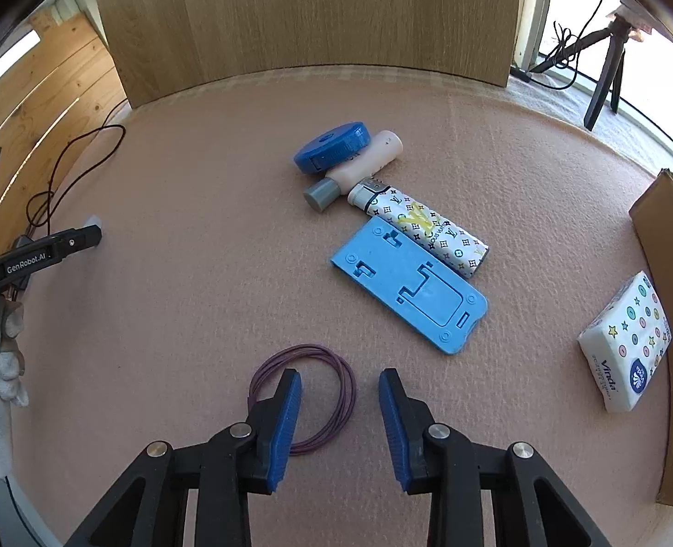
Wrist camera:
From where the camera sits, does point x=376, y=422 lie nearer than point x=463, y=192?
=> yes
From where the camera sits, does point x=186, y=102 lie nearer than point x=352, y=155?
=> no
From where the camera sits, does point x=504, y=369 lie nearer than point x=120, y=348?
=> yes
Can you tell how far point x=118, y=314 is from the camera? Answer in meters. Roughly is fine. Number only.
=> 0.16
